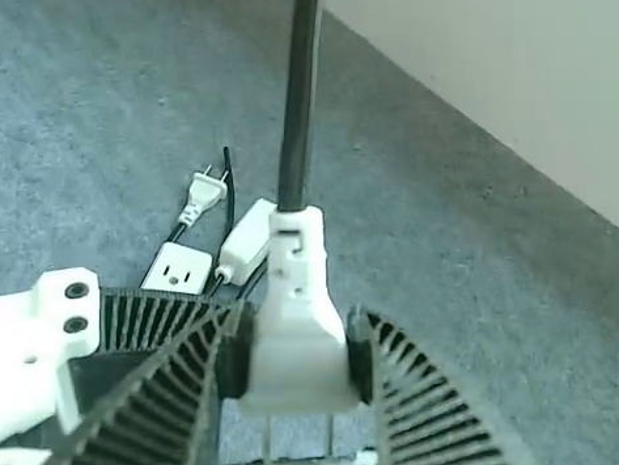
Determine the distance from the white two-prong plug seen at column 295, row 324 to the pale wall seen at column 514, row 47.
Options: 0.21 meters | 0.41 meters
0.41 meters
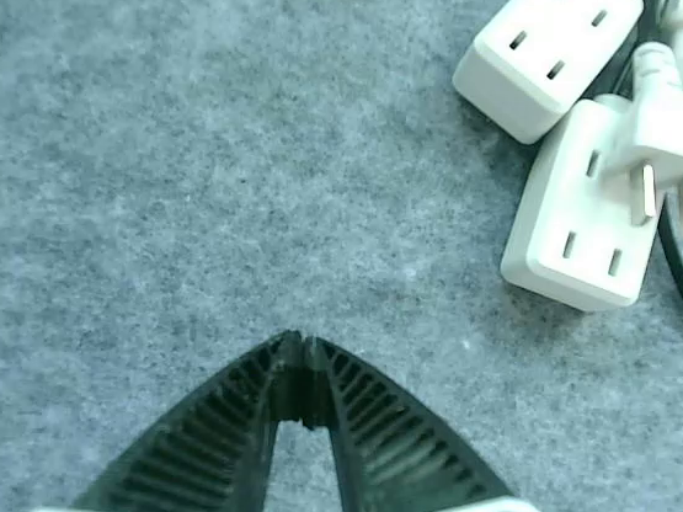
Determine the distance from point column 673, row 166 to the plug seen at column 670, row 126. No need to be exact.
0.01 meters
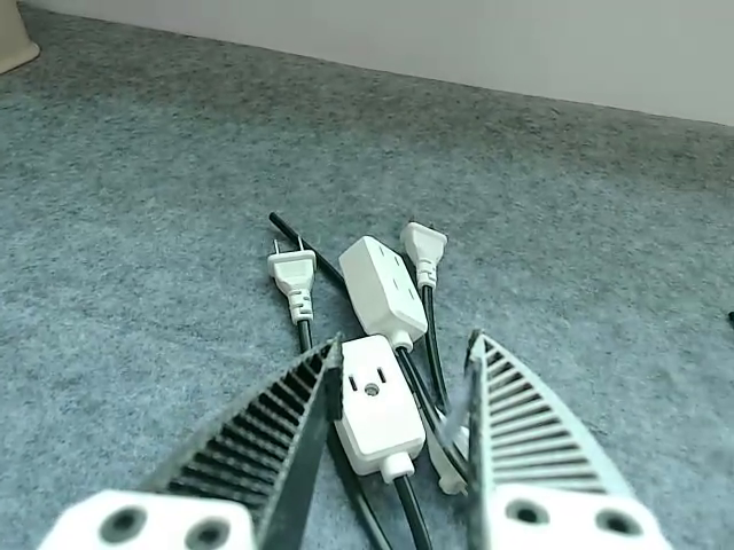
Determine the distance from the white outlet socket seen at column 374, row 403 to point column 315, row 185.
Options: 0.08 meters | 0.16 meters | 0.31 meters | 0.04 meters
0.16 meters
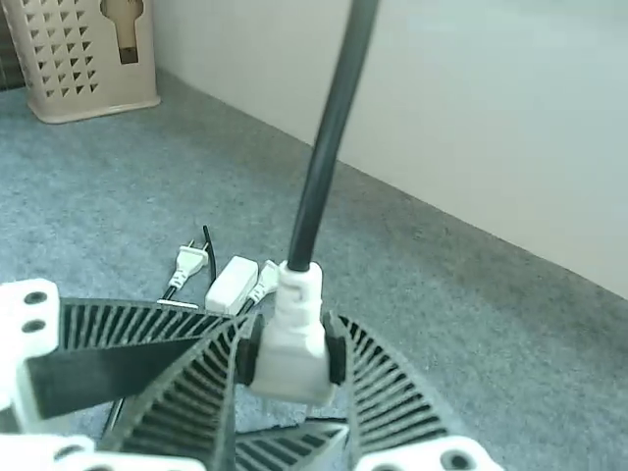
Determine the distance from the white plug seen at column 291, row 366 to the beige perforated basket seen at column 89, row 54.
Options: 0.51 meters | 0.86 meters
0.51 meters
